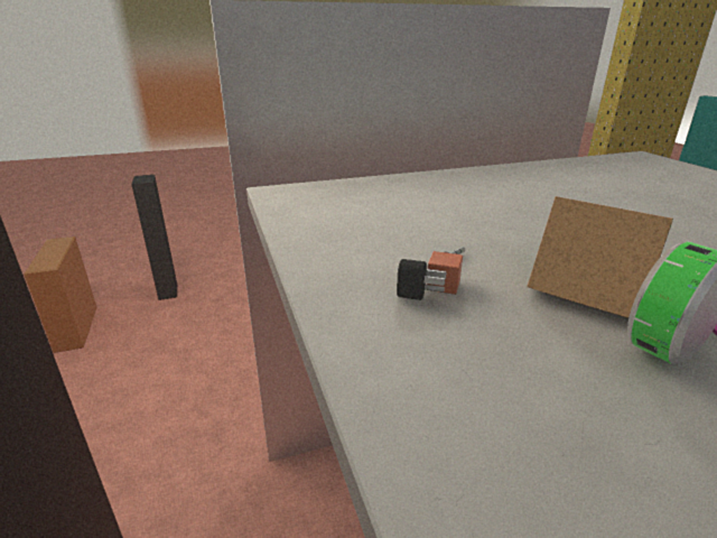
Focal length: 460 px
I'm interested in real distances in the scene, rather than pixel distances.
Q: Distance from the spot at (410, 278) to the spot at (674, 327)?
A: about 0.193m
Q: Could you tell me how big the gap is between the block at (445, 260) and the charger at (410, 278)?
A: about 0.004m
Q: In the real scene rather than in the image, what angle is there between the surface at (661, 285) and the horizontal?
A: about 56 deg
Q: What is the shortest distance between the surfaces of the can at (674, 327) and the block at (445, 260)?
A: about 0.137m
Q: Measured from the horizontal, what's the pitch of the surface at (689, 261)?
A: about 24 deg
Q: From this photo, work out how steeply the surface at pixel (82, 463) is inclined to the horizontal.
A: about 90 deg
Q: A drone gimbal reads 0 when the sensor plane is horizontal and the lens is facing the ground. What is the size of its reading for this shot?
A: about 63 deg
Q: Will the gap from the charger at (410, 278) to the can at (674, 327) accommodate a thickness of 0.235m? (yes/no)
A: no
